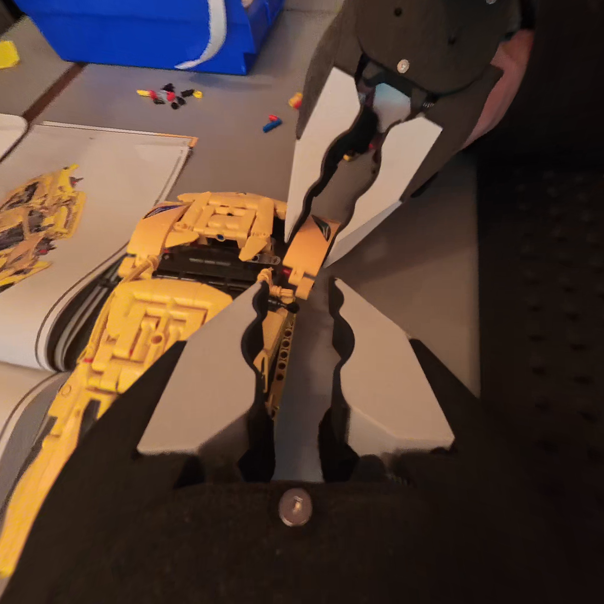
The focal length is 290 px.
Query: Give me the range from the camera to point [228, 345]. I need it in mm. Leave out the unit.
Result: 90
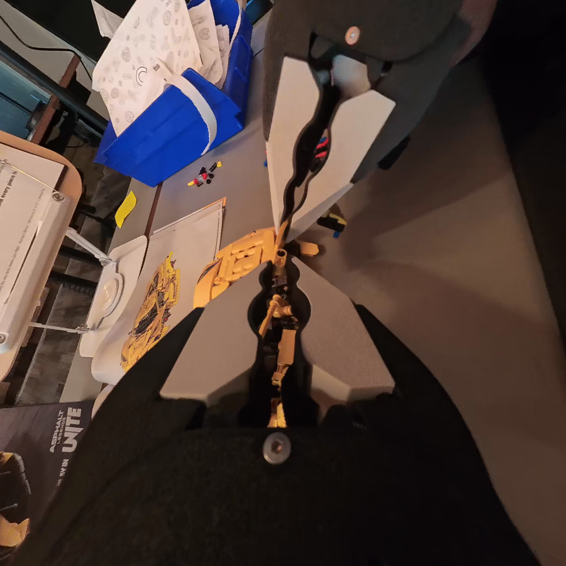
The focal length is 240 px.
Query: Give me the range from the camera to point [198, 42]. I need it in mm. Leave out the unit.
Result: 358
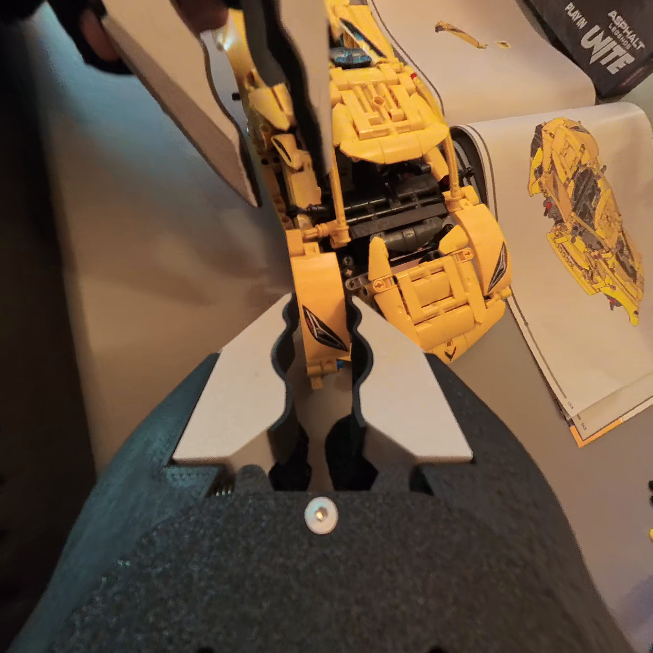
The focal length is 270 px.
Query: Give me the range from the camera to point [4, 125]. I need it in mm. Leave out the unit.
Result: 158
